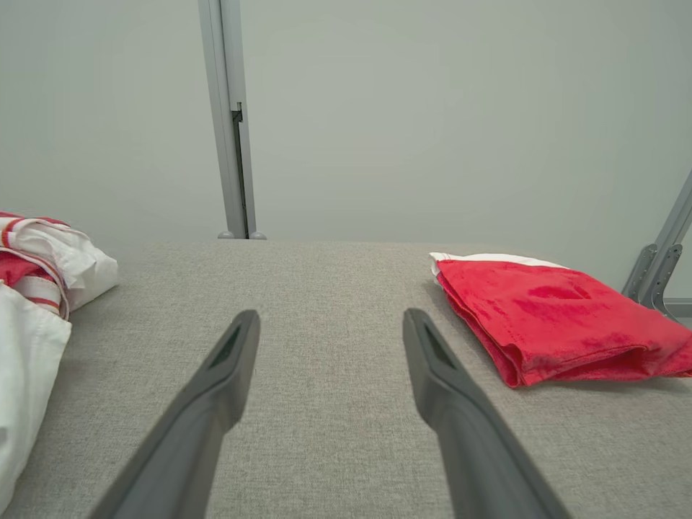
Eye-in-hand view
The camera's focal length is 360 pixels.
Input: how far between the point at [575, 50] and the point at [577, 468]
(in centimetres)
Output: 76 centimetres
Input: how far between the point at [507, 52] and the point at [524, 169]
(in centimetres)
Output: 23 centimetres
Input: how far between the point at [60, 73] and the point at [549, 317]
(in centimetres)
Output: 87 centimetres
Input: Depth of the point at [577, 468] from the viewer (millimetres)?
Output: 198 millimetres
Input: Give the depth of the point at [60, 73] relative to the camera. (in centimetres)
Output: 65 centimetres
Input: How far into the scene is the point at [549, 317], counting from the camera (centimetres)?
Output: 27 centimetres
